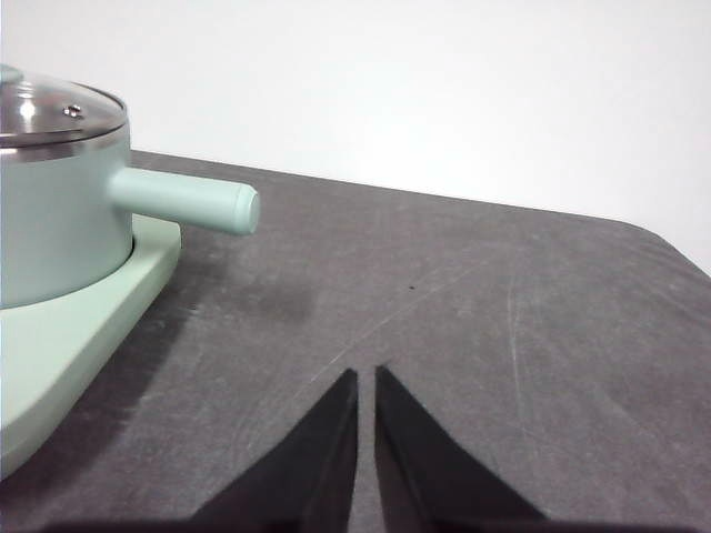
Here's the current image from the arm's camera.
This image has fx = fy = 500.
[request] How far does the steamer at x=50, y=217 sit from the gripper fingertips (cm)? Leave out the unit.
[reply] 22.5
